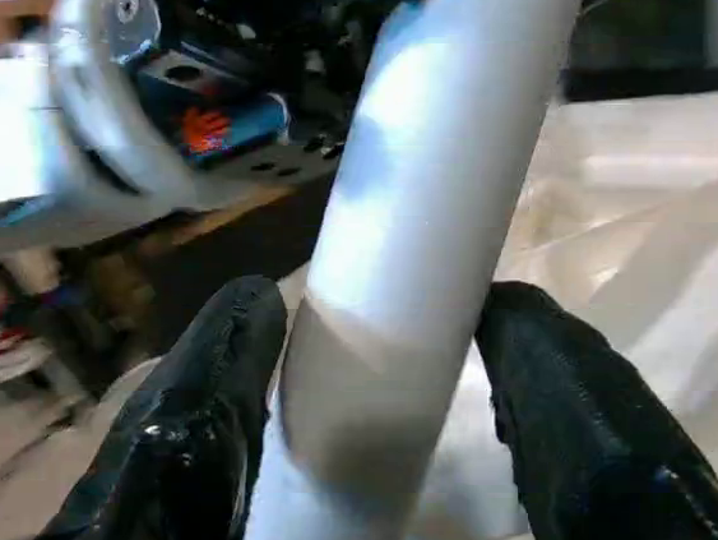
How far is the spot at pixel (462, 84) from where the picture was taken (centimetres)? 9.2cm.
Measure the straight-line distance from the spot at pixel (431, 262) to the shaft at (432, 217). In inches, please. 0.3in.
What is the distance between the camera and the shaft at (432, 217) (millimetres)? 90mm.
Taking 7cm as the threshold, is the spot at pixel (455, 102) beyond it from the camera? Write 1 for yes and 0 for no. 1
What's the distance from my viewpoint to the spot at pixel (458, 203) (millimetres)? 91mm.
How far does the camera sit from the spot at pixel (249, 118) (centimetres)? 13.3cm.
